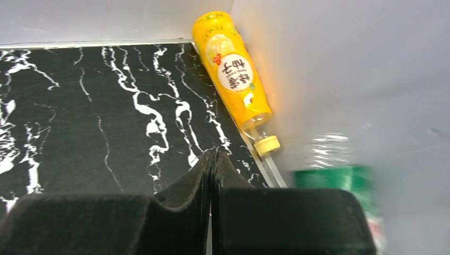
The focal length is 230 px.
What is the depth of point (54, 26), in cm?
27.8
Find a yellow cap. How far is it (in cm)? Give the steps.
Location: (267, 145)
Opposite edges: (257, 150), (277, 140)
Span in the image = √((277 - 257)² + (150 - 140)²) = 22 px
Physical span ≈ 2.9 cm
Distance from the camera = focal length × physical span / span in the image = 230 × 2.9 / 22 = 30.3 cm
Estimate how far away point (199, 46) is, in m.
0.338
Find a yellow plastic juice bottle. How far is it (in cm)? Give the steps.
Location: (228, 65)
Opposite edges: (205, 14), (269, 153)
Span in the image = √((269 - 205)² + (153 - 14)²) = 153 px
Physical span ≈ 21.7 cm
Distance from the camera = focal length × physical span / span in the image = 230 × 21.7 / 153 = 32.6 cm
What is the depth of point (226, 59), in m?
0.307
